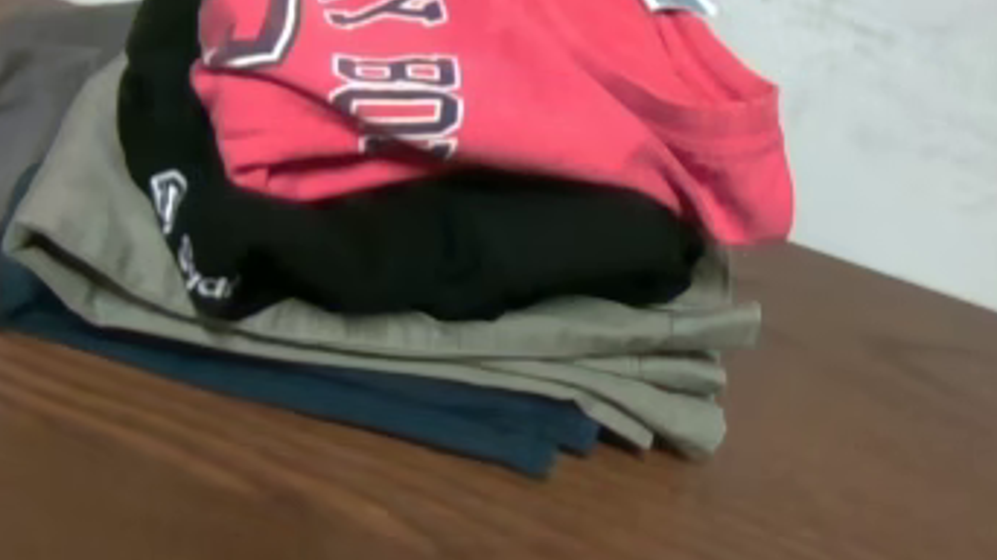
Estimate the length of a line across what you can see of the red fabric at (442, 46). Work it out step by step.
Real size: about 21.6 cm
Edges: (201, 22), (764, 79)
Size in the image = sqrt((764 - 201)^2 + (79 - 22)^2) = 566 px
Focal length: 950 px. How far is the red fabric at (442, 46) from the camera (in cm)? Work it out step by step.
Depth = focal length * real size / size in the image = 950 * 21.6 / 566 = 36.3 cm
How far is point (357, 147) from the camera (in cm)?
32.8
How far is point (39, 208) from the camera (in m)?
0.32
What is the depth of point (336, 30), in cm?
33.3
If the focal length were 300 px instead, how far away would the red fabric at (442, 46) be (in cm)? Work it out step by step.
Depth = focal length * real size / size in the image = 300 * 21.6 / 566 = 11.4 cm
